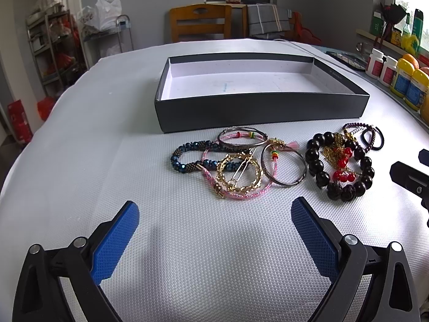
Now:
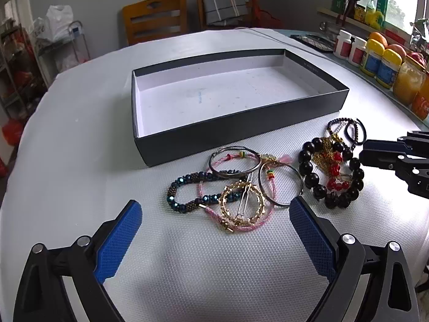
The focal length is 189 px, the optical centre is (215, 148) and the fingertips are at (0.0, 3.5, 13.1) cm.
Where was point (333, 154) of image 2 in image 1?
[343, 149]
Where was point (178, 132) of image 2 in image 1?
[193, 101]
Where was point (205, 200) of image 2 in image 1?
[204, 163]
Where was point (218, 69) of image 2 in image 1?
[248, 68]
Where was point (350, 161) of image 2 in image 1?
[361, 160]
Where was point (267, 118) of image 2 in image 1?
[283, 107]
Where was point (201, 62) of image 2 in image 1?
[232, 59]
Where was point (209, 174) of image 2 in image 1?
[215, 144]
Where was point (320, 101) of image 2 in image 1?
[338, 102]
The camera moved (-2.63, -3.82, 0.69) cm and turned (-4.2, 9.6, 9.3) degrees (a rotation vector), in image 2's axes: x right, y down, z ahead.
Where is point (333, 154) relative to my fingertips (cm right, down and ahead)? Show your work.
In image 1: (343, 149)
Lens distortion: too large to triangulate
Depth ≈ 18.0 cm
Right of the camera ≈ 12.9 cm
Down from the camera ≈ 0.7 cm
Offset = (right, down, depth) − fingertips = (12.9, 0.7, 18.0) − (0.0, 3.5, 13.1) = (12.9, -2.8, 4.9) cm
If I closed now, would that point be between the fingertips? no
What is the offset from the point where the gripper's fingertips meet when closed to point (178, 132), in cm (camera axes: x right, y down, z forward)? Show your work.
In image 1: (193, 101)
Lens distortion: small
Corrected for the turn = (193, 101) rotated by (4.2, -9.6, -9.3) degrees = (150, 91)
Disparity in y = 91 − 132 = -41 px
Pixels from centre = 91 − 148 = -57 px
Depth = (focal length × move down − pixels from centre × move ahead) / disparity = (189 × (-3.82) − (-57) × 0.69) / (-41) = (-721.98 − (-39.33)) / (-41) = -682.65 / (-41) = 16.6 cm
Right of the camera ≈ -3.4 cm
Down from the camera ≈ -1.5 cm
Offset = (right, down, depth) − fingertips = (-3.4, -1.5, 16.6) − (0.0, 3.5, 13.1) = (-3.4, -5.0, 3.5) cm
If I closed now, would that point be between the fingertips? no
